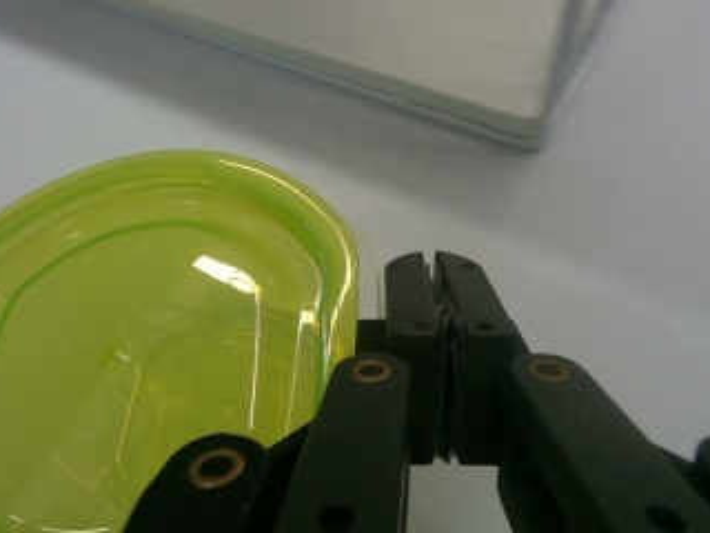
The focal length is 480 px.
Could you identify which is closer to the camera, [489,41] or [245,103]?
[489,41]

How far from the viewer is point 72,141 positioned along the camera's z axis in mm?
230

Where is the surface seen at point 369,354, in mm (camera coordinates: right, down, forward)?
(2, 14, 77)

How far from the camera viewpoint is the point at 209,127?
0.714ft

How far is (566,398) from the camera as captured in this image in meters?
0.064

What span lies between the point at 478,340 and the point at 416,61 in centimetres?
15.1

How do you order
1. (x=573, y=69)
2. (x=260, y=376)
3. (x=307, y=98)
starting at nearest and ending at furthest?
1. (x=260, y=376)
2. (x=573, y=69)
3. (x=307, y=98)

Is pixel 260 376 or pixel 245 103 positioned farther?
pixel 245 103

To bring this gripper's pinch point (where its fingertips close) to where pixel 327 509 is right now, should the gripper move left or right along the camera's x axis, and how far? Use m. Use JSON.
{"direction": "left", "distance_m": 0.019}

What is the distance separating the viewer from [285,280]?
167 mm

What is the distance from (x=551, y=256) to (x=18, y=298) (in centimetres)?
18.9

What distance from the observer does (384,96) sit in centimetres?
20.1

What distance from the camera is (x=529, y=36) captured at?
19.1 centimetres

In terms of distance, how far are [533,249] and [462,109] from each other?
6.2 centimetres

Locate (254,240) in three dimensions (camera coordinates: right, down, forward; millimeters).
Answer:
(-36, -9, 175)

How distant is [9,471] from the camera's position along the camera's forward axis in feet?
0.461

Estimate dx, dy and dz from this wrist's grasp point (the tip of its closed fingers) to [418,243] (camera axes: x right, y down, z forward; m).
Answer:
(0.006, -0.017, 0.059)

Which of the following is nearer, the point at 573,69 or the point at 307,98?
the point at 573,69

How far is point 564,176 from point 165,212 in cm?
14.9

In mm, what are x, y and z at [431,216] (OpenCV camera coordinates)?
(28, -18, 175)

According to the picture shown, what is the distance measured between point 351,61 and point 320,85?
0.075ft

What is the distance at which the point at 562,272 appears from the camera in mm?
156

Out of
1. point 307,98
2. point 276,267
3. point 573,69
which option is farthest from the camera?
point 307,98

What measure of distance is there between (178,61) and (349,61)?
9.7cm

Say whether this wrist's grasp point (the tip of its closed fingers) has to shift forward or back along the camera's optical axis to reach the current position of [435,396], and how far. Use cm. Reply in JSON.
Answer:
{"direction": "back", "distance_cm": 3.2}

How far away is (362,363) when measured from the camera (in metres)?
0.074

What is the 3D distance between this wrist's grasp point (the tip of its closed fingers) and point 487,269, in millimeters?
58
